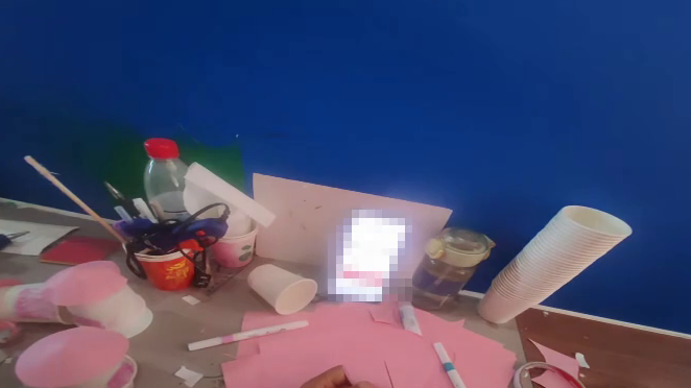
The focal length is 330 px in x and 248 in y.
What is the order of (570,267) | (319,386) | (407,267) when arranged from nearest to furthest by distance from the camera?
1. (319,386)
2. (570,267)
3. (407,267)

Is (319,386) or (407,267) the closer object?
(319,386)

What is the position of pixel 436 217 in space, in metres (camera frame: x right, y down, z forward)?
(0.114, 0.040, 0.420)

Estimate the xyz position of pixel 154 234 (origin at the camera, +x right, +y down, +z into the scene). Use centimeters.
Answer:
(-21.1, 6.0, 36.9)

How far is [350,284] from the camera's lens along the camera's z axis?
1.388 feet

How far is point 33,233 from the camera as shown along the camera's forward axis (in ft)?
1.662

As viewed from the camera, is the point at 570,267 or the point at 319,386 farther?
the point at 570,267

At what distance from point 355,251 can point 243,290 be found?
0.579 ft

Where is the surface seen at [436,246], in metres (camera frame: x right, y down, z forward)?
(0.109, 0.082, 0.389)

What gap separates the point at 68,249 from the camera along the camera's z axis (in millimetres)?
488

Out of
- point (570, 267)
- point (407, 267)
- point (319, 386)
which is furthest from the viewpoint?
point (407, 267)

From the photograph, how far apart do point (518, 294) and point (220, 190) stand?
411mm

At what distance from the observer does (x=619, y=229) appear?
1.068 ft

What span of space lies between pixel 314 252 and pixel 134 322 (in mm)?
255

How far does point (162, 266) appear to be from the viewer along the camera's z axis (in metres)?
0.397

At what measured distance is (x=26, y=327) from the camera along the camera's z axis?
0.346 m

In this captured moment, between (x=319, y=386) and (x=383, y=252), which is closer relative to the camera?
(x=319, y=386)

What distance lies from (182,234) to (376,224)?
0.233 meters

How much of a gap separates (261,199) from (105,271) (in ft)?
0.711

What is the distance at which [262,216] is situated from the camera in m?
0.465

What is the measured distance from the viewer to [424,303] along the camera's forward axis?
450 mm

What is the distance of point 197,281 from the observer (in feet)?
1.428

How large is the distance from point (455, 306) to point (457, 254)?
0.157 metres
